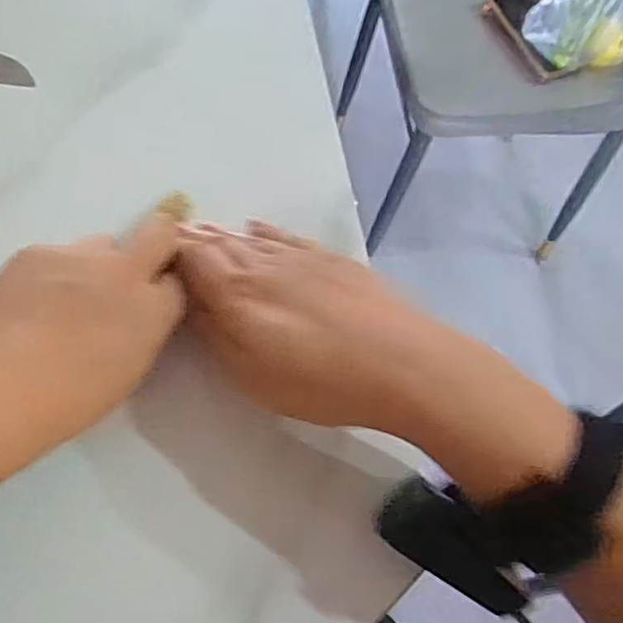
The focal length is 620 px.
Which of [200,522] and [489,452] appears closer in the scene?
[489,452]

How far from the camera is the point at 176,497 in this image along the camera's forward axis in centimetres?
29.6

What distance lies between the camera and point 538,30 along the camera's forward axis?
101.4 cm

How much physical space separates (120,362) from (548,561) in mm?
198

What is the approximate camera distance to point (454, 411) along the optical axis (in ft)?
0.803

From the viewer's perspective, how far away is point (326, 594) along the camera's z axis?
290mm

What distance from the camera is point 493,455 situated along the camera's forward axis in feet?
0.800

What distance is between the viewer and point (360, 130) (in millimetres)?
1371

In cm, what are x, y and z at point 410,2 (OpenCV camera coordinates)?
(13.4, -45.3, 107.4)

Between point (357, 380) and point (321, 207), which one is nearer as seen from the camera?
point (357, 380)

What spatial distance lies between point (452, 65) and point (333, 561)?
2.889 feet

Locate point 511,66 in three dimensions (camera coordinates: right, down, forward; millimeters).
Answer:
(266, -331, 1013)

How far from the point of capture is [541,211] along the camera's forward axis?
141.4cm

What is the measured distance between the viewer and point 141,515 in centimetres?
29.1

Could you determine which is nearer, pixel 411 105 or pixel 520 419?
pixel 520 419

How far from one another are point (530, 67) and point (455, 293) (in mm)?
525

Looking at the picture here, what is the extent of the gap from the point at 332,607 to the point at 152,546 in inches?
3.60

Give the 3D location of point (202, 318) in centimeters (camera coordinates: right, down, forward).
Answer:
(-5.5, 0.4, 30.5)

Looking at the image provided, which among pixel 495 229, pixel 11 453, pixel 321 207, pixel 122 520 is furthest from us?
pixel 495 229

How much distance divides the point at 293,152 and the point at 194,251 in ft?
0.440

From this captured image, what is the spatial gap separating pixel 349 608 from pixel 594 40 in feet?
3.000

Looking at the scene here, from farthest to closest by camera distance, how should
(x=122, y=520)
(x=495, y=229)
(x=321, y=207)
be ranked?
(x=495, y=229), (x=321, y=207), (x=122, y=520)

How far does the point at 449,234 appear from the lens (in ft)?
4.816
